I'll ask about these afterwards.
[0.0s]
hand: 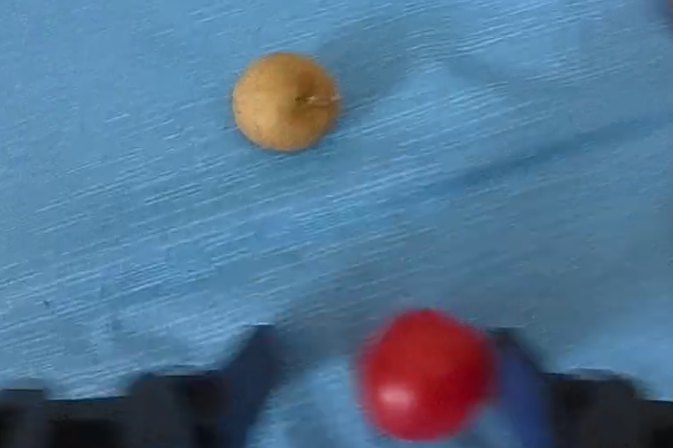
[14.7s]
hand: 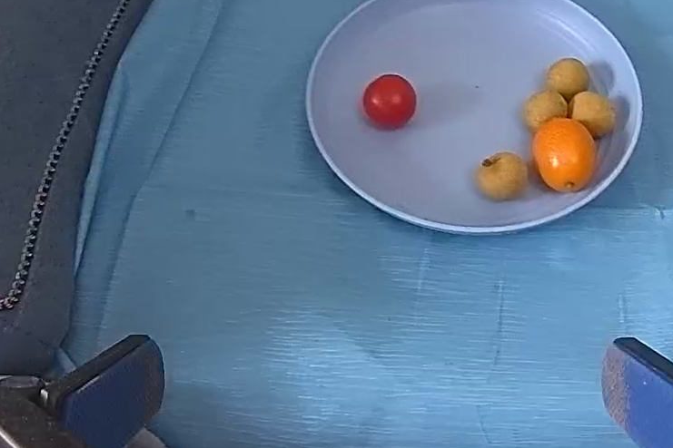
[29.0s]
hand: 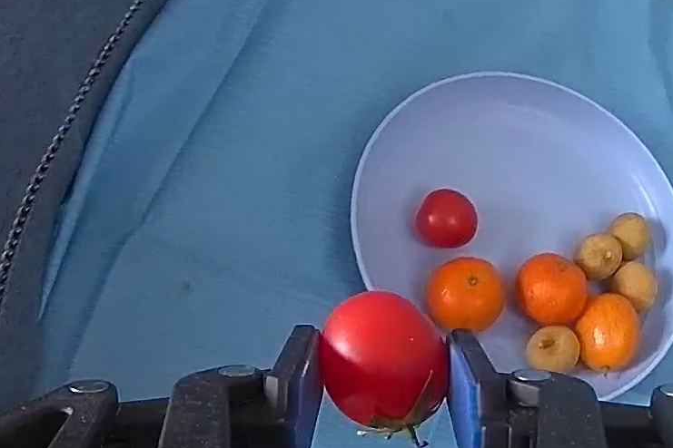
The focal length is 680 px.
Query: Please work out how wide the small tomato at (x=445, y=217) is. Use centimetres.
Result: 3.2 centimeters.
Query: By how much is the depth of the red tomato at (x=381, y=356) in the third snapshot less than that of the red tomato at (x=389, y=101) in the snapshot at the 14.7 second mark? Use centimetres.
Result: 25.0 centimeters.
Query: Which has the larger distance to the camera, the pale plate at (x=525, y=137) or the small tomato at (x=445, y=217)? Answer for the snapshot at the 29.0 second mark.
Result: The pale plate.
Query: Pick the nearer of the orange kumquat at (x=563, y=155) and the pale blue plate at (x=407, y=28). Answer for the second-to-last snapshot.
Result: The orange kumquat.
